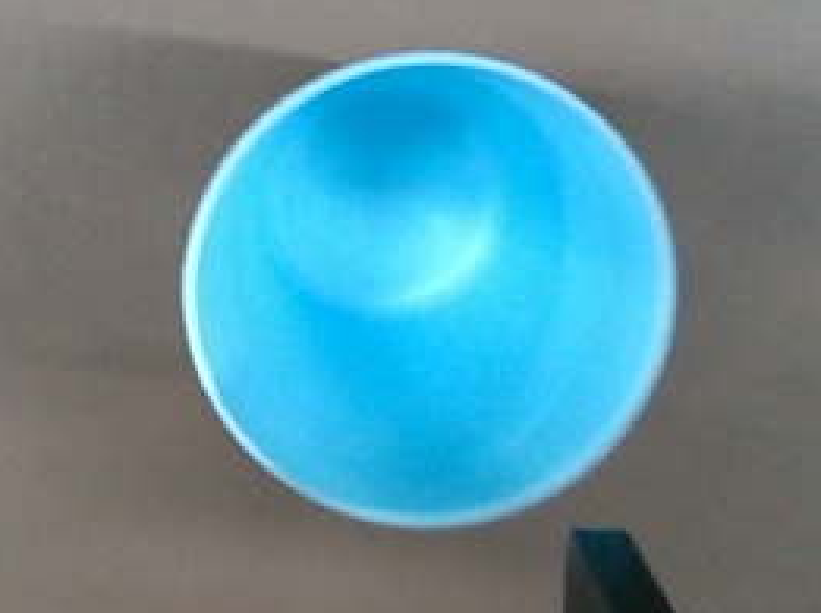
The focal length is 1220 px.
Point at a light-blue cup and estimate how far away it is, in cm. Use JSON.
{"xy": [432, 284], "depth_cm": 27.0}
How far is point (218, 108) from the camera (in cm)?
27.1
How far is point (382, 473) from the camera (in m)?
0.210
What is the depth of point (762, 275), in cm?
27.7
